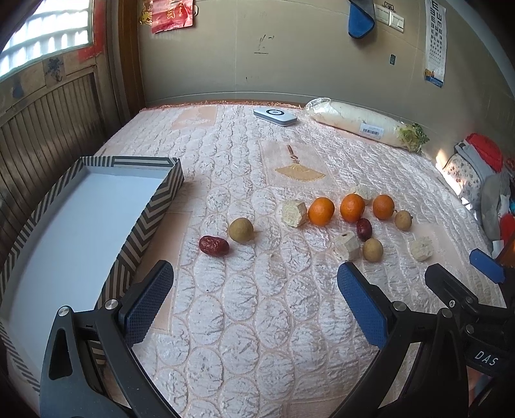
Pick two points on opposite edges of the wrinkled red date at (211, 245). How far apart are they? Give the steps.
Actual size ≈ 2.9 cm
Opposite edges: (198, 243), (229, 249)
Size in the image = sqrt((229 - 198)^2 + (249 - 243)^2) = 32 px
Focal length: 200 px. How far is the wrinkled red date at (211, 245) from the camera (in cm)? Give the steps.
Distance = focal length * actual size / size in the image = 200 * 2.9 / 32 = 18.1 cm
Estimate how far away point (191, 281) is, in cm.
16.5
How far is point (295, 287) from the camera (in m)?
0.167
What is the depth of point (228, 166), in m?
0.290
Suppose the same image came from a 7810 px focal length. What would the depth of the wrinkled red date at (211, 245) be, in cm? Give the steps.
Distance = focal length * actual size / size in the image = 7810 * 2.9 / 32 = 707.8 cm
